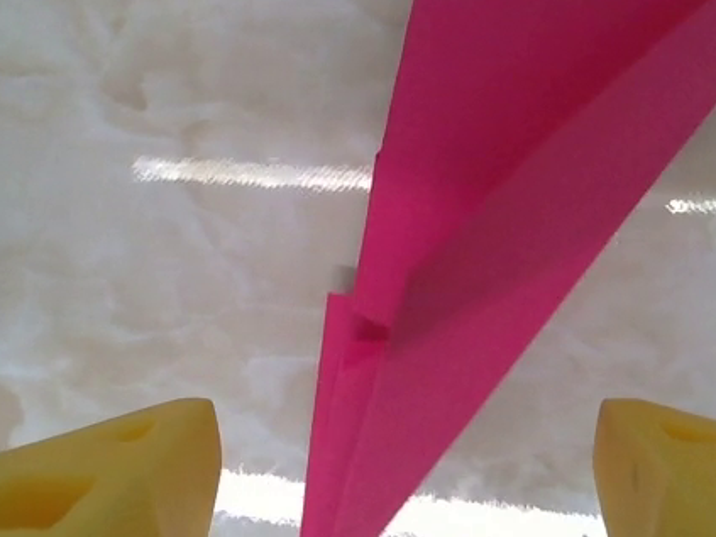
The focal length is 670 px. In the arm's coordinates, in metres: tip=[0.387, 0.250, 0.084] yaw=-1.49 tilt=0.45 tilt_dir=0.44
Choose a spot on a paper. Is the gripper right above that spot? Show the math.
Paper: pixel (583, 27)
Spot straight below the gripper: (457, 309)
Offset right in the image ≈ 0.030 m
Offset up in the image ≈ 0.068 m
Image right, in the arm's axes = (cos(yaw), sin(yaw)) = (cos(-1.49), sin(-1.49)) = (0.081, -0.997)
Image up, in the arm's axes = (-sin(yaw), cos(yaw)) = (0.997, 0.081)
Move = offset right × image right + offset up × image up = 0.030 × (0.081, -0.997) + 0.068 × (0.997, 0.081) = (0.070, -0.024) m
Target = tip + move = (0.387, 0.250) + (0.070, -0.024) = (0.457, 0.226) m
Length of the move = √(0.070² + (-0.024)²) = 0.074 m
Lined up (within 0.02 m)? 0.074 ≥ 0.02, so no
